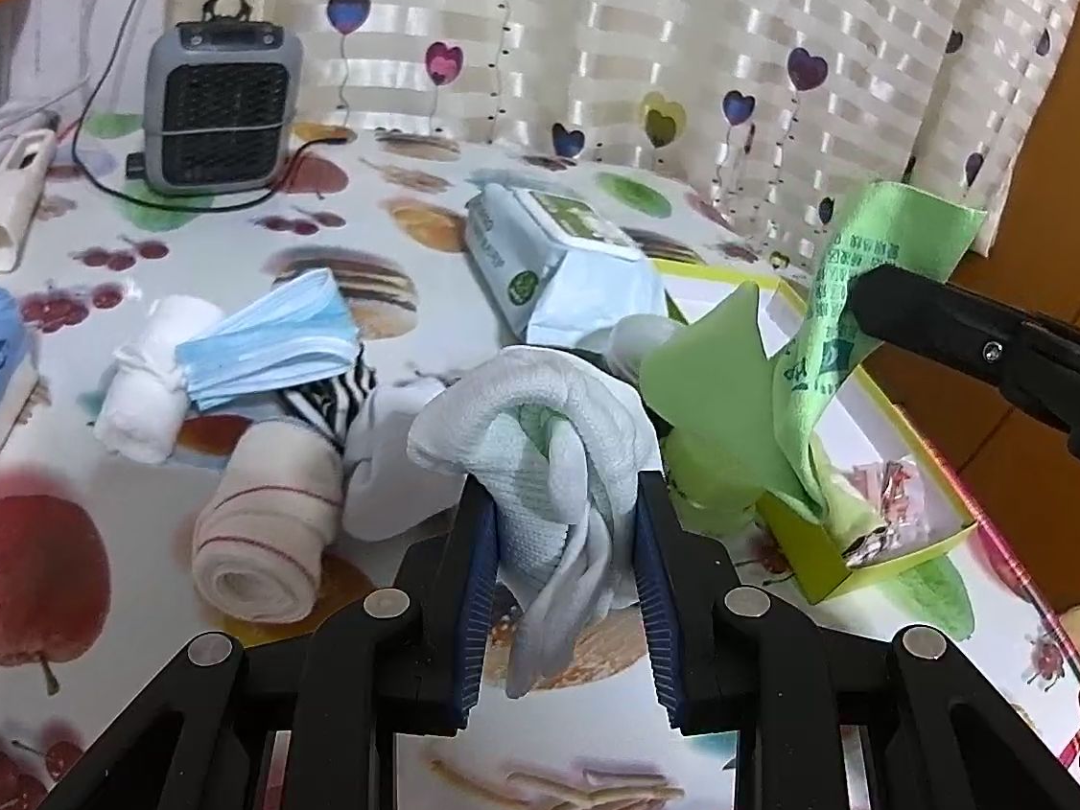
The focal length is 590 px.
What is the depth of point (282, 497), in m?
0.179
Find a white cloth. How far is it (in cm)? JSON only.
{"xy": [542, 428], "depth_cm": 10.7}
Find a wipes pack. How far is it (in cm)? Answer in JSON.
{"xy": [563, 271], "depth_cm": 33.7}
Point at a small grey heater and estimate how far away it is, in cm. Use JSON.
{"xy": [223, 77], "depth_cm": 33.1}
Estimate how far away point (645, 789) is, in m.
0.172
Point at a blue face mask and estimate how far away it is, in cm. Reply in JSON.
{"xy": [297, 336], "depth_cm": 22.5}
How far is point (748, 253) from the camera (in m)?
0.625
